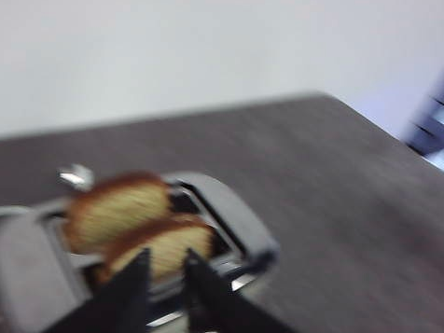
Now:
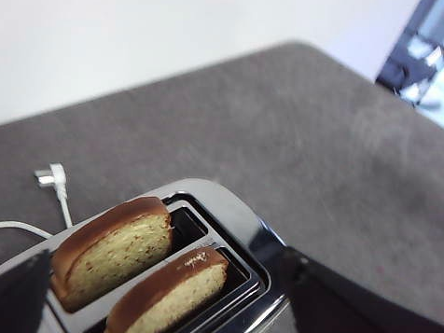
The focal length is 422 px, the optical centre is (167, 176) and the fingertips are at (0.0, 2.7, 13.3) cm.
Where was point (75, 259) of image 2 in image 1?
[82, 208]
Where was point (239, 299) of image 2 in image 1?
[220, 264]
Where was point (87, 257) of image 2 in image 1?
[91, 208]
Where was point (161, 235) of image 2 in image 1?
[161, 210]
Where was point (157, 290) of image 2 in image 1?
[142, 234]
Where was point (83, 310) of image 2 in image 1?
[86, 255]
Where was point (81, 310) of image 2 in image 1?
[84, 254]
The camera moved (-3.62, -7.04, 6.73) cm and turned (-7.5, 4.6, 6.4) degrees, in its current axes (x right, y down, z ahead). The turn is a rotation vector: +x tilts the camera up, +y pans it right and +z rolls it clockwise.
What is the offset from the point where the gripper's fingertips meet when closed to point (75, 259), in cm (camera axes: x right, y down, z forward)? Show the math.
In image 1: (82, 208)
Lens distortion: small
Corrected for the turn = (82, 208) rotated by (7.5, -4.6, -6.4) degrees = (48, 164)
Parallax in y = 164 - 259 = -95 px
Pixels from centre = 164 - 176 = -12 px
Depth = (focal length * move down - pixels from centre * move ahead) / parallax = (422 * (-7.04) - (-12) * 6.73) / (-95) = (-2970.88 - (-80.76)) / (-95) = -2890.12 / (-95) = 30.4 cm
Right of the camera = (x - centre x) * depth / focal length = (75 - 167) * 30.4 / 422 = -6.6 cm
Down from the camera = (y - centre y) * depth / focal length = (259 - 176) * 30.4 / 422 = 6.0 cm
Offset = (right, down, depth) - fingertips = (-6.6, 6.0, 30.4) - (0.0, 2.7, 13.3) = (-6.6, 3.3, 17.1) cm
Between the fingers? no
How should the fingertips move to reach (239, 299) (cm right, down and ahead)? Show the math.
In image 1: (220, 264)
Lens distortion: small
Corrected for the turn = (220, 264) rotated by (7.5, -4.6, -6.4) degrees = (191, 203)
Parallax in y = 203 - 299 = -96 px
Pixels from centre = 203 - 176 = 27 px
Depth = (focal length * move down - pixels from centre * move ahead) / parallax = (422 * (-7.04) - 27 * 6.73) / (-96) = (-2970.88 - 181.71) / (-96) = -3152.59 / (-96) = 32.8 cm
Right of the camera = (x - centre x) * depth / focal length = (239 - 167) * 32.8 / 422 = 5.6 cm
Down from the camera = (y - centre y) * depth / focal length = (299 - 176) * 32.8 / 422 = 9.6 cm
Offset = (right, down, depth) - fingertips = (5.6, 9.6, 32.8) - (0.0, 2.7, 13.3) = (5.6, 6.9, 19.5) cm
Between the fingers? no
